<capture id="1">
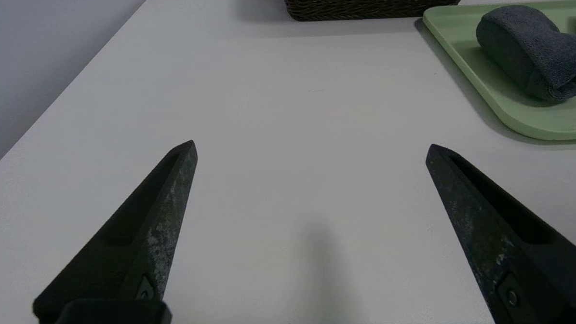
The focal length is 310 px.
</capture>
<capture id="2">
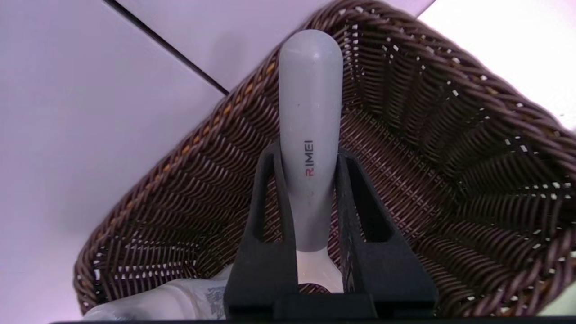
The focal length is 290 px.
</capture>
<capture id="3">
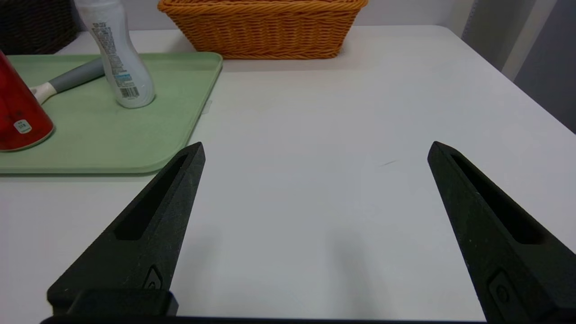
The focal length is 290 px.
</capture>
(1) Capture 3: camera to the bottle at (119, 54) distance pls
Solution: 313 mm.
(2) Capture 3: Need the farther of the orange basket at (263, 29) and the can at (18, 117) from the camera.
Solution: The orange basket.
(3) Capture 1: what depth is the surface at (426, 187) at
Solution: 219 mm.
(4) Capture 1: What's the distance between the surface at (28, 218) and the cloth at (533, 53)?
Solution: 418 mm.
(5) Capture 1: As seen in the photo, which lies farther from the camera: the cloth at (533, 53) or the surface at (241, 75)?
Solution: The surface at (241, 75).
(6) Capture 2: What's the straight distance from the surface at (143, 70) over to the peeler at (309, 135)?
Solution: 105 mm.
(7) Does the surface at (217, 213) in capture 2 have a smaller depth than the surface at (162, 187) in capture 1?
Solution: No.
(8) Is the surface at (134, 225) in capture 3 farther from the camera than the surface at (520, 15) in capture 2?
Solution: No.
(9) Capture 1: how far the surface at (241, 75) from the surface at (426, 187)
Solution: 224 mm.
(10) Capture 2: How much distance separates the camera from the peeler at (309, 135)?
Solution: 112 mm.
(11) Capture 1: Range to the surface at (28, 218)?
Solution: 215 mm.
